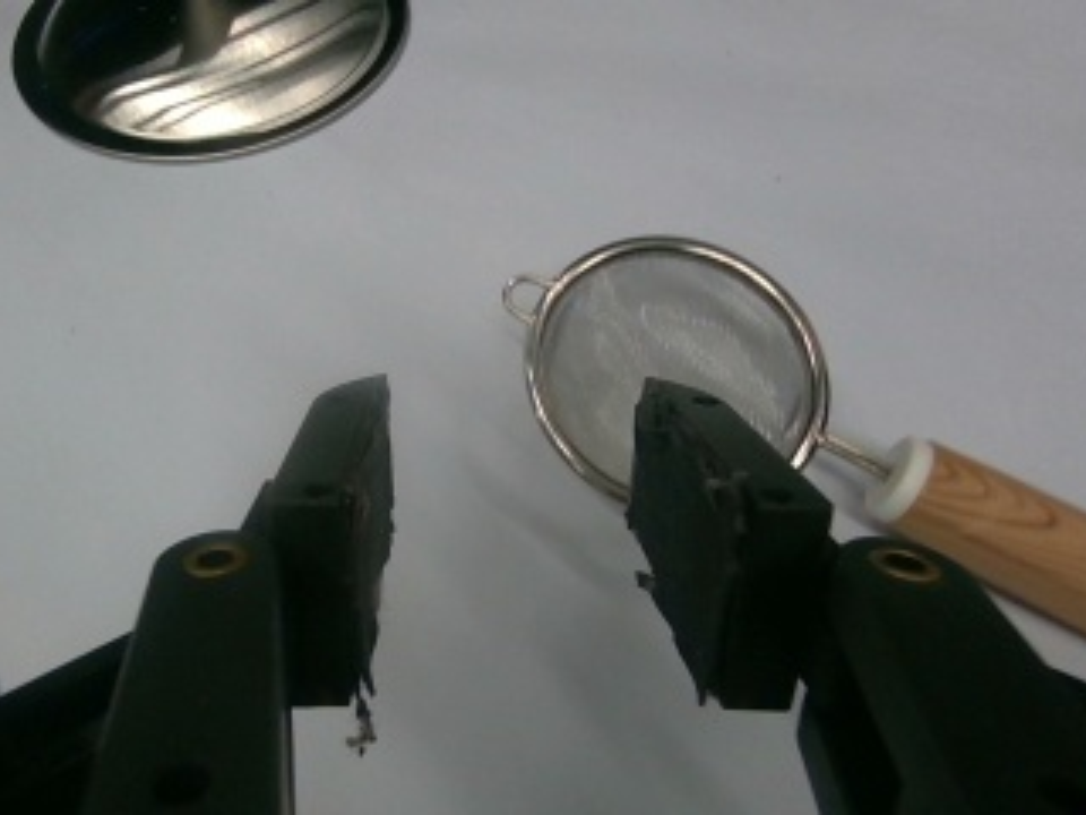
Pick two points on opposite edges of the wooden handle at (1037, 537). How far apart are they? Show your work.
True span: about 2.1 cm
Edge pixels: (1010, 592), (1056, 501)
Span in the image = sqrt((1056 - 1010)^2 + (592 - 501)^2) = 102 px
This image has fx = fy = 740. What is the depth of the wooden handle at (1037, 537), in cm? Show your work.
Depth = focal length * true span / span in the image = 740 * 2.1 / 102 = 15.2 cm
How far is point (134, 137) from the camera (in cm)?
24.6
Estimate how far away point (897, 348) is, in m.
0.203
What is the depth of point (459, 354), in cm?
20.5
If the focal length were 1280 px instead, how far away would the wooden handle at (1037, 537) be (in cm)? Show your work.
Depth = focal length * true span / span in the image = 1280 * 2.1 / 102 = 26.4 cm
